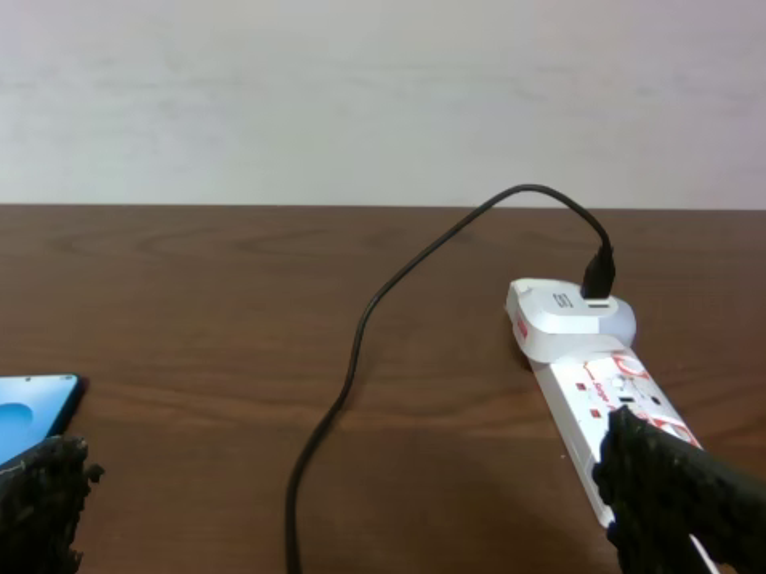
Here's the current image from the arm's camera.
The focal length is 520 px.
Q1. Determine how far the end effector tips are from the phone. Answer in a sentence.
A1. The straight-line distance between the gripper tips and the phone is 30.8 cm.

